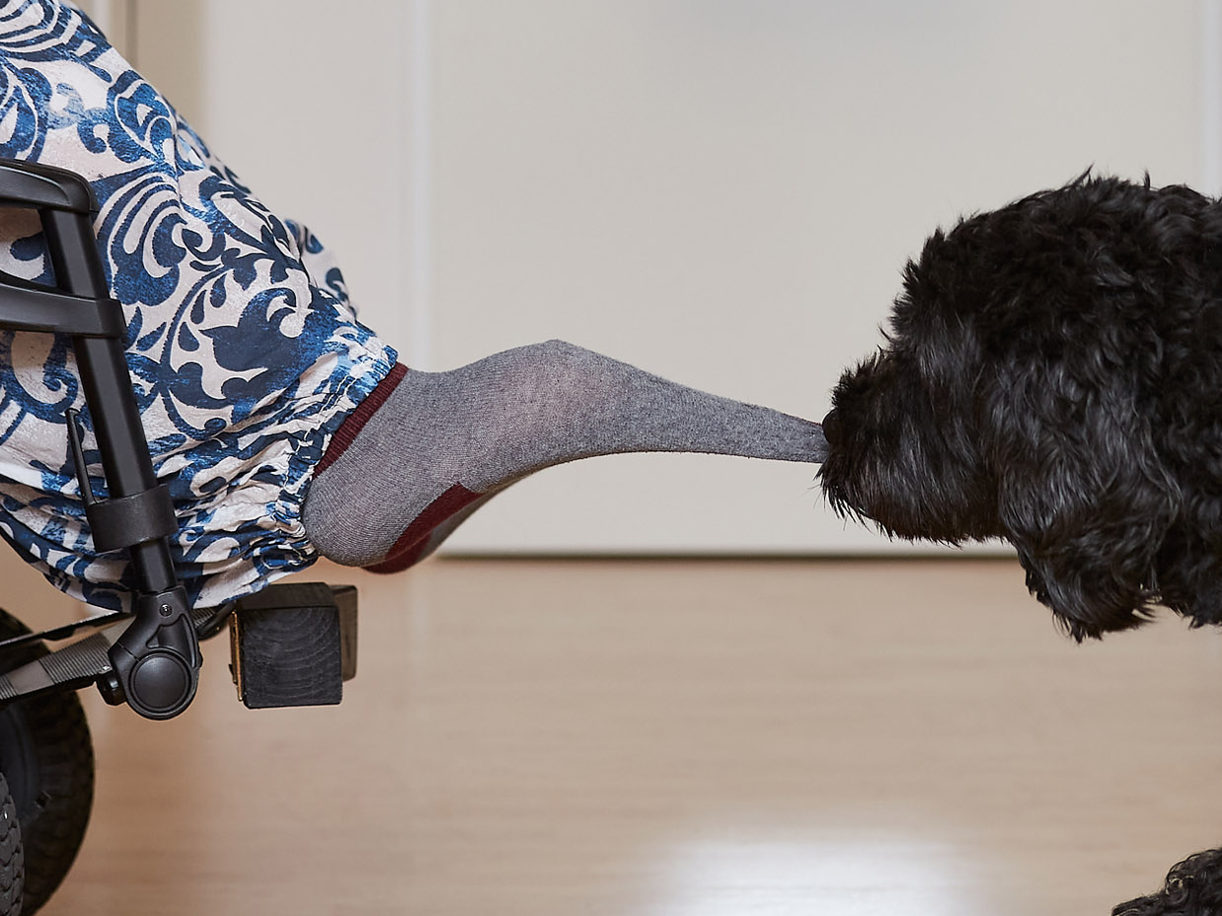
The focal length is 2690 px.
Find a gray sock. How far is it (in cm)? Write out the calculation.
Pixel: (513, 442)
Edge pixels: (308, 495), (815, 424)
Apparent size = √((815 - 308)² + (495 - 424)²) = 512 px
Physical size ≈ 28.0 cm
Depth = focal length × physical size / apparent size = 2690 × 28.0 / 512 = 147.1 cm
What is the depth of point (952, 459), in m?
1.395
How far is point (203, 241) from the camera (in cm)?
147.1
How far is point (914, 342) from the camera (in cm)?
139.8
